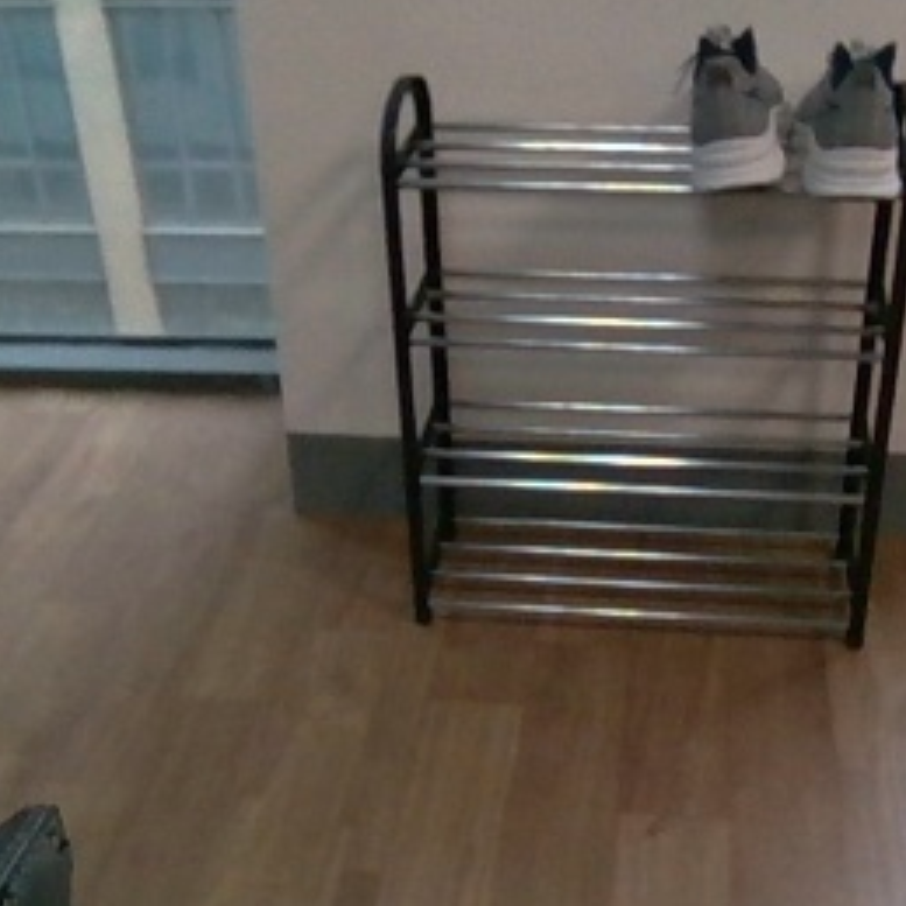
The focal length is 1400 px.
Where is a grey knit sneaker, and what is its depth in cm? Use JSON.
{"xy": [841, 127], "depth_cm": 121.2}
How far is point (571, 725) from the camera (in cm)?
128.2
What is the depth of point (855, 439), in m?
1.47
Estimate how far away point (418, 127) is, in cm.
133.2
